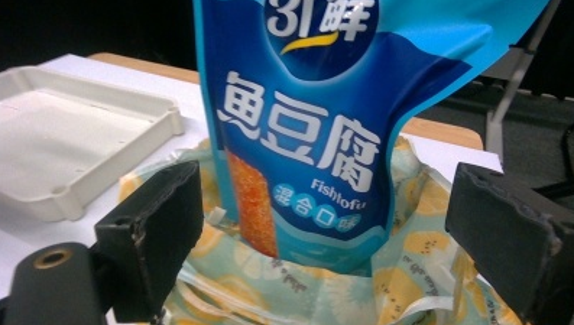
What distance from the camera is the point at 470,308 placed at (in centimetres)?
20.6

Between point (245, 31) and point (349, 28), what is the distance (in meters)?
0.064

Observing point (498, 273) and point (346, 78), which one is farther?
point (346, 78)

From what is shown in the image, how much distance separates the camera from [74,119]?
0.461 metres

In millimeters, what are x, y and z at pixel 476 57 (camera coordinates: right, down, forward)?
(78, -44, 128)

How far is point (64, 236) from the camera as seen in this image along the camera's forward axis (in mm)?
298

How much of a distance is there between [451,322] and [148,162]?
0.345 m

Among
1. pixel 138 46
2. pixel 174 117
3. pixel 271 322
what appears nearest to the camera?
pixel 271 322

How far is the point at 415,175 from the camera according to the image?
268 millimetres

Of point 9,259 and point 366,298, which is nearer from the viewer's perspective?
point 366,298

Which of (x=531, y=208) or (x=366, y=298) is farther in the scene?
(x=366, y=298)

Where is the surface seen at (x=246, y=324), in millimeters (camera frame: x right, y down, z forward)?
(-26, 105, 203)

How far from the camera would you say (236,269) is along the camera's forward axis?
0.189 metres

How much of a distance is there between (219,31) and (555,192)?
4.501 feet

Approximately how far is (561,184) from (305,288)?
135.1cm

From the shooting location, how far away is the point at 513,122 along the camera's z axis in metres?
1.646

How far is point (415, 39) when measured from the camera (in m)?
0.140

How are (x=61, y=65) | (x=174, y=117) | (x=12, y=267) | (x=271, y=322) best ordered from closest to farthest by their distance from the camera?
1. (x=271, y=322)
2. (x=12, y=267)
3. (x=174, y=117)
4. (x=61, y=65)

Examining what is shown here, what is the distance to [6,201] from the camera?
0.316m

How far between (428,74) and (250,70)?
0.343ft

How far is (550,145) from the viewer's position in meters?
1.487

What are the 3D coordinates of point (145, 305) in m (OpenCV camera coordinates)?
(-0.031, 0.031, 0.069)

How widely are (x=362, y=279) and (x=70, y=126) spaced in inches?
17.85
